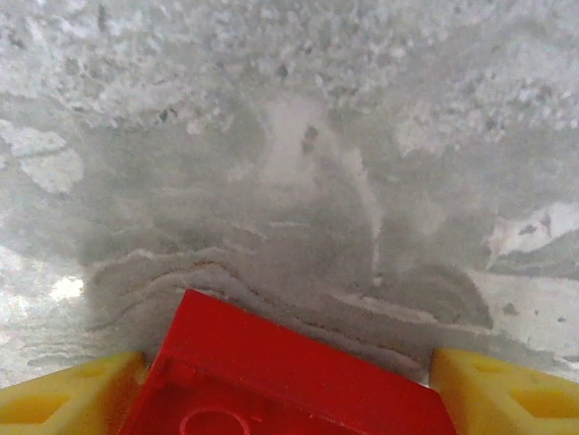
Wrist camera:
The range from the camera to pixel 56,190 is 0.075 meters.
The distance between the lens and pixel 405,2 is 0.063 meters.
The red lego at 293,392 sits 0.072 meters from the camera.
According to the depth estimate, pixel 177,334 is 0.072 meters from the camera.
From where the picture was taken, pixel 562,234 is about 0.080 meters away.
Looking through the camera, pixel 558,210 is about 0.078 meters away.
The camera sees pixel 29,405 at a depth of 0.070 meters.
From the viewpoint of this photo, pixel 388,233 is 0.079 meters away.
